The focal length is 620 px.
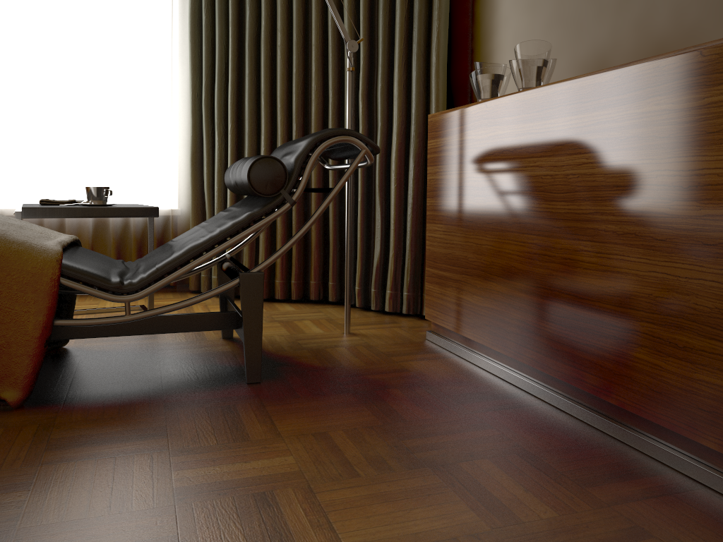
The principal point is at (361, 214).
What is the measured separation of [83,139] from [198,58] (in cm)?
76

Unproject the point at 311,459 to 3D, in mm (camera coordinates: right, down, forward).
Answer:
(-111, 538, 1372)

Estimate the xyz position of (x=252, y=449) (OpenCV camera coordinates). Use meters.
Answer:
(-0.25, 0.53, 1.42)

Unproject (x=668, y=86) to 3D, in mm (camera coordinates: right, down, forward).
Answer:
(661, -276, 1341)

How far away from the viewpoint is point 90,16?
134 inches

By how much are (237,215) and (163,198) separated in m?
1.73

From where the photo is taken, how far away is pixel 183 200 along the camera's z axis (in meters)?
3.60

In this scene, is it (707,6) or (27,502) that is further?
(707,6)

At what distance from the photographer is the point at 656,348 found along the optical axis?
4.51 feet

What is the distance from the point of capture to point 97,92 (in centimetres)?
345

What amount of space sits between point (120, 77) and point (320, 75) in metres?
1.17

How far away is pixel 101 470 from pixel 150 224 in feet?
5.38

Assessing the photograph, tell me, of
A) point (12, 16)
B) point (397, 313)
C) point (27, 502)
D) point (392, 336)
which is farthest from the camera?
point (12, 16)

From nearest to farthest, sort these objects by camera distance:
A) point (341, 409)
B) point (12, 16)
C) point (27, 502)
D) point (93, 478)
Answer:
point (27, 502)
point (93, 478)
point (341, 409)
point (12, 16)

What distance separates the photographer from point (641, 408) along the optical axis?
1414 millimetres

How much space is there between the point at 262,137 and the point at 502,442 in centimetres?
221

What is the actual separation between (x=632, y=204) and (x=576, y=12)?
44.5 inches

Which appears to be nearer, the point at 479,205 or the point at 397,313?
the point at 479,205

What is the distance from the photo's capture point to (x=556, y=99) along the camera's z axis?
1.70 metres

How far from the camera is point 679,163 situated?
1314 millimetres

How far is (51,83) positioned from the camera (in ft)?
11.0

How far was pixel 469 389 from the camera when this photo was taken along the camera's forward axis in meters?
1.88

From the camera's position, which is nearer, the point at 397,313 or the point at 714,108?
the point at 714,108
